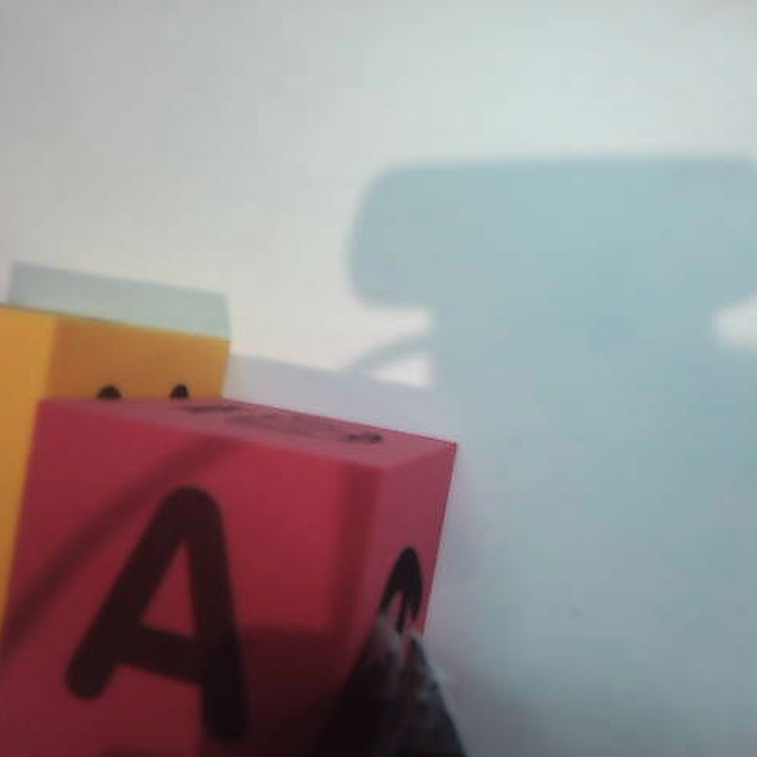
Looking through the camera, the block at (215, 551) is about 93 mm away.
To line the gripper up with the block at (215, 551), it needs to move 24 mm to the left.
